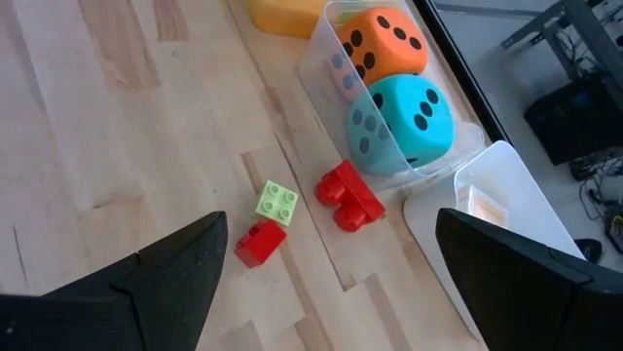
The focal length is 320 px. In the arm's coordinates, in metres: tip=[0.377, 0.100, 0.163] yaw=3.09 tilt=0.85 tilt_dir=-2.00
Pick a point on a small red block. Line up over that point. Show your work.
Small red block: at (258, 244)
Where the gripper would land: (240, 277)
Gap right in the image ≈ 0.006 m
Gap up in the image ≈ 0.022 m
Image right, in the arm's axes = (cos(yaw), sin(yaw)) = (cos(3.09), sin(3.09)) = (-0.999, 0.052)
Image up, in the arm's axes = (-sin(yaw), cos(yaw)) = (-0.052, -0.999)
Move = gap right * image right + gap up * image up = 0.006 * (-0.999, 0.052) + 0.022 * (-0.052, -0.999) = (-0.007, -0.022) m
Target = tip + move = (0.377, 0.100) + (-0.007, -0.022) = (0.370, 0.078) m
Distance to move = sqrt((-0.007)^2 + (-0.022)^2) = 0.023 m
Already lined up (within 0.02 m)? 0.023 >= 0.02, so no
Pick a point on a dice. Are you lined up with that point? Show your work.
Dice: at (414, 118)
Where the gripper would land: (240, 277)
Gap right in the image ≈ 0.134 m
Gap up in the image ≈ 0.140 m
Image right, in the arm's axes = (cos(yaw), sin(yaw)) = (cos(3.09), sin(3.09)) = (-0.999, 0.052)
Image up, in the arm's axes = (-sin(yaw), cos(yaw)) = (-0.052, -0.999)
Move = gap right * image right + gap up * image up = 0.134 * (-0.999, 0.052) + 0.140 * (-0.052, -0.999) = (-0.141, -0.133) m
Target = tip + move = (0.377, 0.100) + (-0.141, -0.133) = (0.236, -0.033) m
Distance to move = sqrt((-0.141)^2 + (-0.133)^2) = 0.194 m
Lined up (within 0.02 m)? 0.194 >= 0.02, so no
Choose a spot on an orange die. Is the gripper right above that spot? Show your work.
Orange die: at (382, 38)
Where the gripper would land: (240, 277)
Gap right in the image ≈ 0.106 m
Gap up in the image ≈ 0.228 m
Image right, in the arm's axes = (cos(yaw), sin(yaw)) = (cos(3.09), sin(3.09)) = (-0.999, 0.052)
Image up, in the arm's axes = (-sin(yaw), cos(yaw)) = (-0.052, -0.999)
Move = gap right * image right + gap up * image up = 0.106 * (-0.999, 0.052) + 0.228 * (-0.052, -0.999) = (-0.118, -0.222) m
Target = tip + move = (0.377, 0.100) + (-0.118, -0.222) = (0.259, -0.122) m
Distance to move = sqrt((-0.118)^2 + (-0.222)^2) = 0.251 m
Lined up (within 0.02 m)? 0.251 >= 0.02, so no
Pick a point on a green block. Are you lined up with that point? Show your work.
Green block: at (277, 199)
Where the gripper would land: (240, 277)
Gap right in the image ≈ 0.023 m
Gap up in the image ≈ 0.064 m
Image right, in the arm's axes = (cos(yaw), sin(yaw)) = (cos(3.09), sin(3.09)) = (-0.999, 0.052)
Image up, in the arm's axes = (-sin(yaw), cos(yaw)) = (-0.052, -0.999)
Move = gap right * image right + gap up * image up = 0.023 * (-0.999, 0.052) + 0.064 * (-0.052, -0.999) = (-0.026, -0.063) m
Target = tip + move = (0.377, 0.100) + (-0.026, -0.063) = (0.351, 0.037) m
Distance to move = sqrt((-0.026)^2 + (-0.063)^2) = 0.068 m
Lined up (within 0.02 m)? 0.068 >= 0.02, so no
